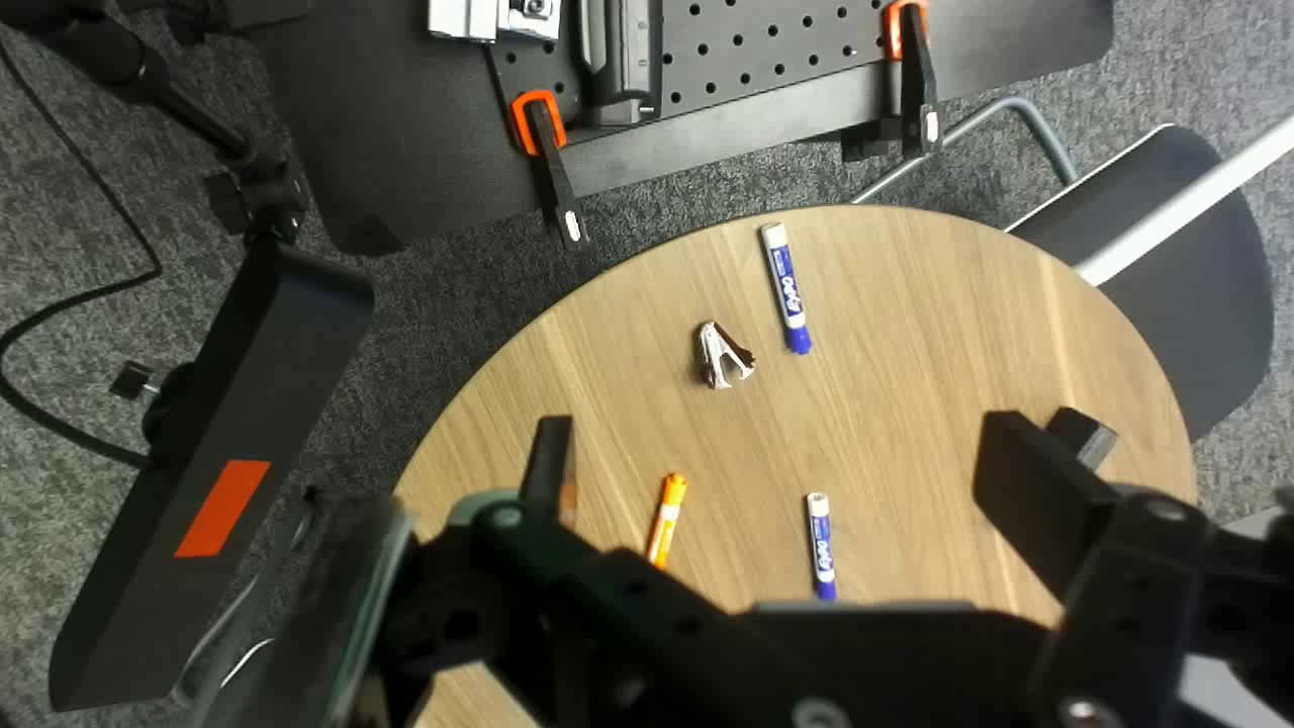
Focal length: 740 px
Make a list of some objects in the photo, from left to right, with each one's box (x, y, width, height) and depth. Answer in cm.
1. orange black clamp: [511, 89, 78, 161], 48.9 cm
2. orange marker: [647, 473, 40, 96], 68.3 cm
3. blue marker: [759, 222, 53, 133], 64.0 cm
4. blue marker: [806, 492, 30, 109], 71.7 cm
5. orange black clamp: [883, 0, 59, 159], 53.8 cm
6. black chair: [1007, 110, 267, 329], 113.2 cm

